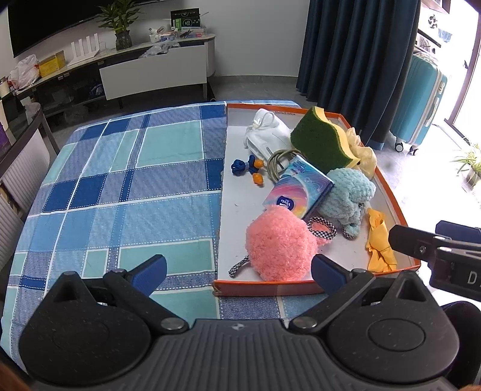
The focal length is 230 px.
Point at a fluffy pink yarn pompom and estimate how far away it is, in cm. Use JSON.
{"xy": [278, 243], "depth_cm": 18.9}
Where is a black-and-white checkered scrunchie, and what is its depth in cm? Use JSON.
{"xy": [321, 227], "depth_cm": 22.8}
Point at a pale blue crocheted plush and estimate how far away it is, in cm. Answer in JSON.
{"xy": [350, 192], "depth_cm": 22.5}
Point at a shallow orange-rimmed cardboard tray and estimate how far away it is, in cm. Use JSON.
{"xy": [391, 195], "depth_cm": 25.9}
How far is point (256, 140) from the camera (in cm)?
33.4
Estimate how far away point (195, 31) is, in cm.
108.5
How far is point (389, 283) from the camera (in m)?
0.078
